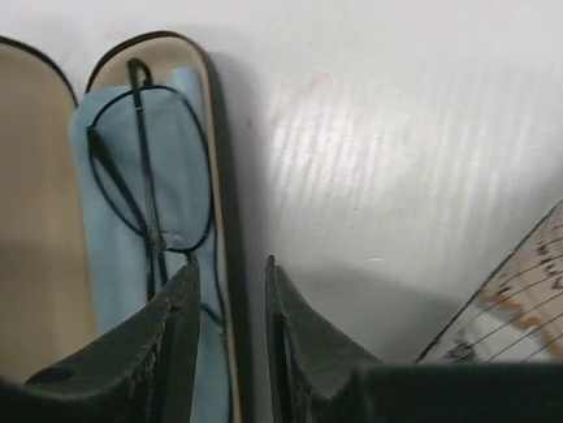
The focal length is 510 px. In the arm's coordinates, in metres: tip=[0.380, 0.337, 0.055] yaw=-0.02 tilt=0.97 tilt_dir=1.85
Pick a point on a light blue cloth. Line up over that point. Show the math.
Light blue cloth: pixel (117, 259)
Spot straight below the gripper: (275, 269)
Gap right in the image ≈ -0.051 m
Gap up in the image ≈ 0.004 m
Image right, in the arm's axes = (cos(yaw), sin(yaw)) = (cos(-0.02), sin(-0.02)) = (1.000, -0.020)
Image up, in the arm's axes = (-sin(yaw), cos(yaw)) = (0.020, 1.000)
Move = gap right × image right + gap up × image up = -0.051 × (1.000, -0.020) + 0.004 × (0.020, 1.000) = (-0.051, 0.005) m
New position = tip + move = (0.380, 0.337) + (-0.051, 0.005) = (0.329, 0.342) m
Length of the move = √((-0.051)² + 0.005²) = 0.051 m
Already lined up (within 0.02 m)? 0.051 ≥ 0.02, so no
